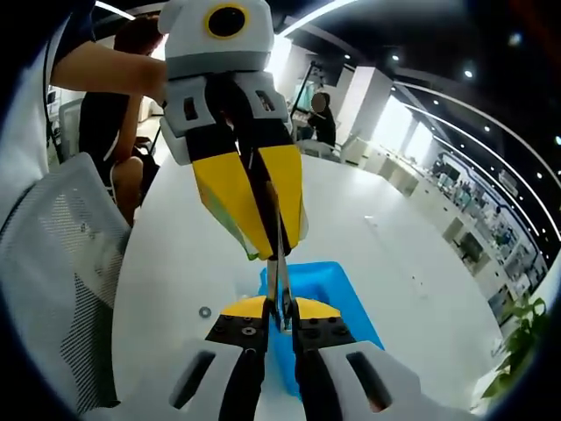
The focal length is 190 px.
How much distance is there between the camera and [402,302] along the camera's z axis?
0.294m

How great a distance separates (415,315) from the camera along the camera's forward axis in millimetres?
271

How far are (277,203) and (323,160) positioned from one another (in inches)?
34.16

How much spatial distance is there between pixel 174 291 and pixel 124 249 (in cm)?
12.9

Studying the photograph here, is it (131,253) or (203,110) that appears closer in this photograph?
(203,110)

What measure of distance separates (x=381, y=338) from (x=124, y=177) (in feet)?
2.722

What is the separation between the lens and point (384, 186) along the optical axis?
0.922m

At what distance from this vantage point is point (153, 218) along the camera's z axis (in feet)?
0.902

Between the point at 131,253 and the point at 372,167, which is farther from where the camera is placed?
the point at 372,167

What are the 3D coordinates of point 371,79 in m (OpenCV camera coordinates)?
(1.885, -2.860, 2.798)

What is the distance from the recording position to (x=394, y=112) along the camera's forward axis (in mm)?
3501

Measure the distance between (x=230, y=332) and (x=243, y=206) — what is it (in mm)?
56

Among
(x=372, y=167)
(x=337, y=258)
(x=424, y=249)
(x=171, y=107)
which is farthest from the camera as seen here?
(x=372, y=167)

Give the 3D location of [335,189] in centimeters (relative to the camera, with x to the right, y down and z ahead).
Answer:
(18.3, -8.6, 61.4)

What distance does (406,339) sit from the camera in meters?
0.220

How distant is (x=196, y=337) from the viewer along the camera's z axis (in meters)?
0.164

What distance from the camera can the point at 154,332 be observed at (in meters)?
0.144
